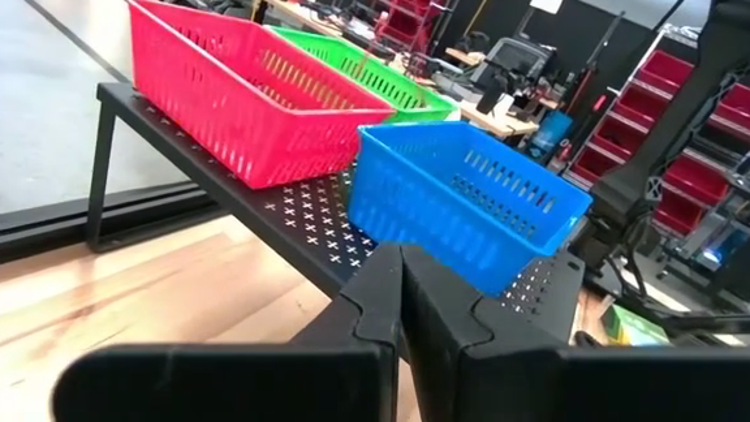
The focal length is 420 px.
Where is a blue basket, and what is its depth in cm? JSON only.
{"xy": [455, 196], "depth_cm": 19.3}
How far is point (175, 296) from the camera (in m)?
0.326
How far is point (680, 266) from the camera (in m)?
3.315
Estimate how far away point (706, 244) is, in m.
3.252
